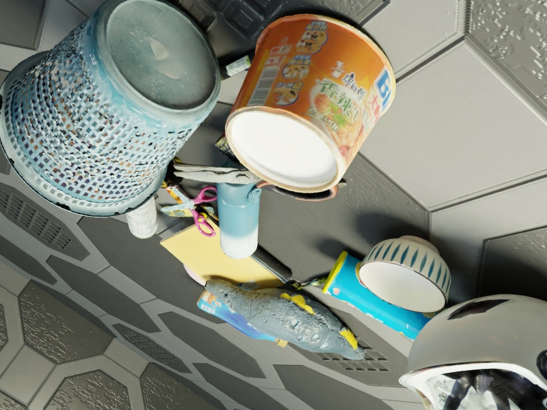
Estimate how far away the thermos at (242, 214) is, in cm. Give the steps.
Opposite edges: (238, 184), (238, 259)
Physical size across the view ≈ 11.4 cm
Size in the image = 259 − 184 = 75 px
Focal length ≈ 580 px
Distance from the camera = focal length × physical size ÷ size in the image = 580 × 11.4 ÷ 75 = 88.2 cm
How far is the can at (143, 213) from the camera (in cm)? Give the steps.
Opposite edges: (155, 188), (139, 238)
Physical size across the view ≈ 9.9 cm
Size in the image = √((155 − 139)² + (238 − 188)²) = 52 px
Distance from the camera = focal length × physical size ÷ size in the image = 580 × 9.9 ÷ 52 = 110.4 cm
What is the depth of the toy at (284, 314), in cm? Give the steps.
Opposite edges: (205, 288), (357, 341)
Physical size across the view ≈ 30.5 cm
Size in the image = √((357 − 205)² + (341 − 288)²) = 161 px
Distance from the camera = focal length × physical size ÷ size in the image = 580 × 30.5 ÷ 161 = 109.9 cm
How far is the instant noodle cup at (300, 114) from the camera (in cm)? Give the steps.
Opposite edges: (340, 20), (276, 186)
Physical size across the view ≈ 17.4 cm
Size in the image = √((340 − 276)² + (186 − 20)²) = 178 px
Distance from the camera = focal length × physical size ÷ size in the image = 580 × 17.4 ÷ 178 = 56.7 cm
